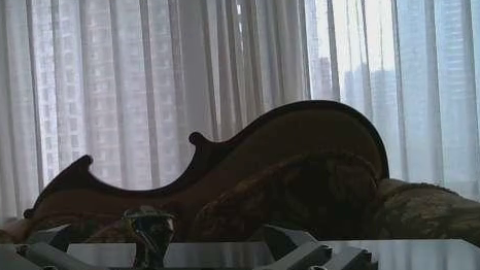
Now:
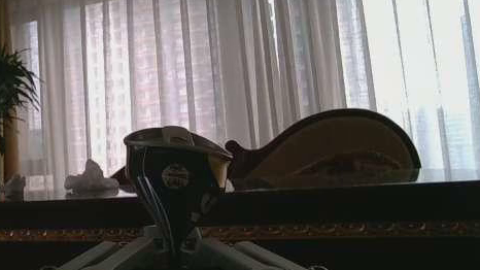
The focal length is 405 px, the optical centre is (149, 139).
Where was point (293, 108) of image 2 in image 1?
[256, 93]
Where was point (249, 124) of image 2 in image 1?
[211, 108]
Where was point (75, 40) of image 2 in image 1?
[19, 10]
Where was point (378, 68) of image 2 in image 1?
[342, 51]
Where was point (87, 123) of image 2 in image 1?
[34, 103]
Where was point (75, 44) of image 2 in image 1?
[19, 14]
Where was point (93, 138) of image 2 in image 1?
[42, 120]
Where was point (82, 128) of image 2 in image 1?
[30, 108]
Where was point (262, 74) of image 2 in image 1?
[224, 54]
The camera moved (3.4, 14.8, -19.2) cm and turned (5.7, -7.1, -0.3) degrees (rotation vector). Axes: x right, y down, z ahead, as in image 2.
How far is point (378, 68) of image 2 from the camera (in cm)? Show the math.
Match in image 1: (342, 51)
Lens distortion: small
With the camera's turn undone = (342, 51) rotated by (-5.7, 7.1, 0.3) degrees = (404, 89)
Disparity in x = 404 - 378 = 26 px
Pixels from centre = 404 - 149 = 255 px
Depth = (focal length · move right - pixels from centre · move ahead) / disparity = (405 · 3.4 - 255 · (-19.2)) / 26 = (1377 - (-4896)) / 26 = 6273 / 26 = 241.3 cm
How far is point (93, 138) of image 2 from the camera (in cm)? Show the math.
Match in image 1: (42, 120)
Lens distortion: small
With the camera's turn undone = (42, 120) rotated by (-5.7, 7.1, 0.3) degrees = (94, 160)
Disparity in y = 160 - 138 = 22 px
Pixels from centre = 160 - 139 = 21 px
Depth = (focal length · move down - pixels from centre · move ahead) / disparity = (405 · 14.8 - 21 · (-19.2)) / 22 = (5994 - (-403.2)) / 22 = 6397.2 / 22 = 290.8 cm
